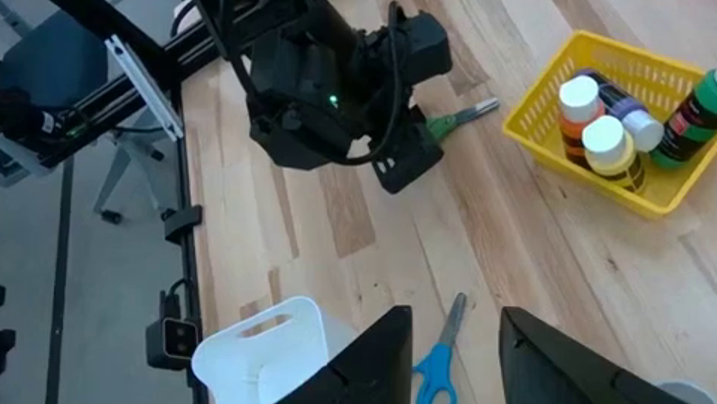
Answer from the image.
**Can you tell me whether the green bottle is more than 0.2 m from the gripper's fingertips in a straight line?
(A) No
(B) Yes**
B

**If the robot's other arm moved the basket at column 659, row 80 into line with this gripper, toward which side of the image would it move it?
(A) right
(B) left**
B

